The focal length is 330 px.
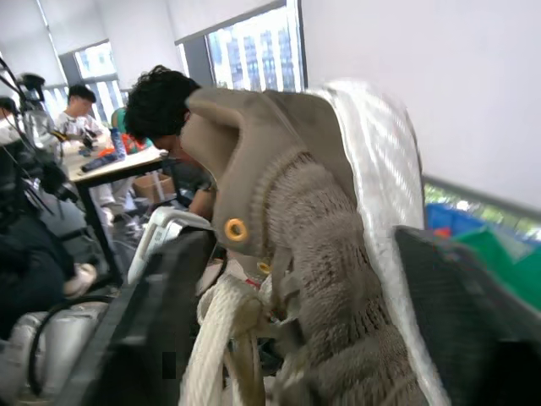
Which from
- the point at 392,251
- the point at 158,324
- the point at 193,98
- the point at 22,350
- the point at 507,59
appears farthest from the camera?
the point at 507,59

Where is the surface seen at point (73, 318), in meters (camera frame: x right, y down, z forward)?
(-0.152, 0.088, 0.253)

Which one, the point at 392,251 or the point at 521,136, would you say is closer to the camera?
the point at 392,251

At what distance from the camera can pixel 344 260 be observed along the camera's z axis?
9.8 centimetres

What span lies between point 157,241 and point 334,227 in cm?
13.9

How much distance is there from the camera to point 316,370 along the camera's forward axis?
0.089 m

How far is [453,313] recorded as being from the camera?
72 mm

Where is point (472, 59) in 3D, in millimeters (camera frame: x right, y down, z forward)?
(423, -303, 678)

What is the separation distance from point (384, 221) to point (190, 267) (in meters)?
0.063

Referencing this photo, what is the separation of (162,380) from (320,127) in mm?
104

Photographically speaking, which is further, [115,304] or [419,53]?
[419,53]

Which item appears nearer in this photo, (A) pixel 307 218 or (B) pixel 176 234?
(A) pixel 307 218

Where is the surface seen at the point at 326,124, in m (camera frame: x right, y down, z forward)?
(0.023, -0.033, 0.135)

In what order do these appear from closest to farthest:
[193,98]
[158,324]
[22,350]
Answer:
[158,324] < [193,98] < [22,350]

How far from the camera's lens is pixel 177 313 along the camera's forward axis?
7.9 centimetres

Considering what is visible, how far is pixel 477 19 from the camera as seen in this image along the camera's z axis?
2.129 feet

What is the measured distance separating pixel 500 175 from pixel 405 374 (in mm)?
763

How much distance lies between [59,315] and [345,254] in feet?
0.847

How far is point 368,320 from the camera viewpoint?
0.092m

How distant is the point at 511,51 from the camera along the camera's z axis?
0.609 m

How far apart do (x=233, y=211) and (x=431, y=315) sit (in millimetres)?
77

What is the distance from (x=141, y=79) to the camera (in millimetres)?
956

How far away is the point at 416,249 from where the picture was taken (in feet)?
0.297
